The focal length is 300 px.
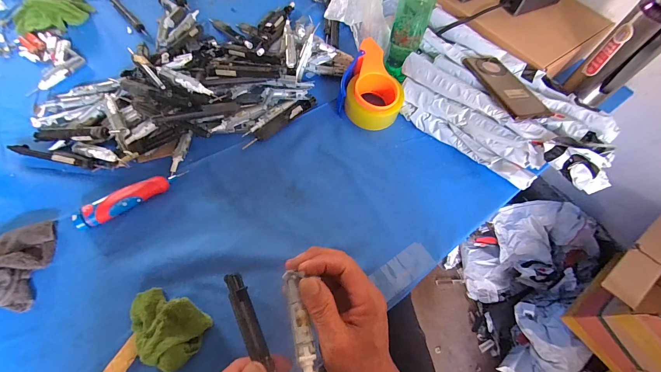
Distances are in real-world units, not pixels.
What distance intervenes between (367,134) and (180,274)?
380 mm

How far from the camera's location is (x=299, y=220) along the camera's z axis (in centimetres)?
47.0

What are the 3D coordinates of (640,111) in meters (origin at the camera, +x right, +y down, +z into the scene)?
(0.718, -0.173, 0.695)

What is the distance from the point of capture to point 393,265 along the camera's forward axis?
0.440 metres

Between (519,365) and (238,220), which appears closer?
(238,220)

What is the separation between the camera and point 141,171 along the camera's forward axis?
0.489 metres

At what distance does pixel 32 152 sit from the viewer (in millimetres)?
491

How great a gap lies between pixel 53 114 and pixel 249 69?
350mm

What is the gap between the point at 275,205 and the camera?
1.574 ft

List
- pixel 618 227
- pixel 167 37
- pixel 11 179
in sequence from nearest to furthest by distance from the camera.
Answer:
pixel 11 179 → pixel 167 37 → pixel 618 227

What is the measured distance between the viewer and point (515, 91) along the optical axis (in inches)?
19.71

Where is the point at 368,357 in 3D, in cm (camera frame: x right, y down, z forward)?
(3.4, 15.1, 26.4)

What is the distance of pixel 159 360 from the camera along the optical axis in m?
0.353

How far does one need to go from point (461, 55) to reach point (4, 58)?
0.889 metres

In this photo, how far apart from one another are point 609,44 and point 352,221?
0.542 m

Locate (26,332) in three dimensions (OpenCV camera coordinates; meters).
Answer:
(-0.381, 0.184, 0.376)

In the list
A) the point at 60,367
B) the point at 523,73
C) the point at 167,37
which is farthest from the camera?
the point at 167,37

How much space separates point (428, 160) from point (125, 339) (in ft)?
1.701

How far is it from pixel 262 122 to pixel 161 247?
25.7 centimetres

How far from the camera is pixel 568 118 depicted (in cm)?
47.4

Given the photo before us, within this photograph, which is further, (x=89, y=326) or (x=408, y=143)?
(x=408, y=143)

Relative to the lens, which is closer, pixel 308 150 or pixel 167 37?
pixel 308 150

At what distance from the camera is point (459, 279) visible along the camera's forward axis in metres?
1.055
